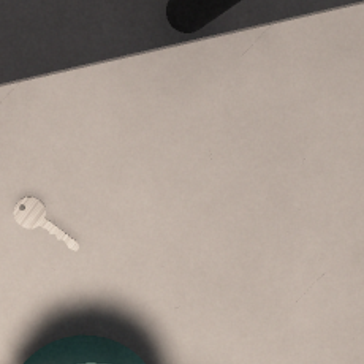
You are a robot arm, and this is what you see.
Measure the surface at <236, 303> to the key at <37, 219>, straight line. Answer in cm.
14.5 cm
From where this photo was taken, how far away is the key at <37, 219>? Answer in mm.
341 mm
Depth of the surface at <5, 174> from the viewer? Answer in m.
0.336 m
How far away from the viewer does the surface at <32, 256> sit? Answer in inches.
13.6 in
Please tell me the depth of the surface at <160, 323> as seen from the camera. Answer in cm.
37.1 cm
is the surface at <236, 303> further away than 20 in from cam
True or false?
false
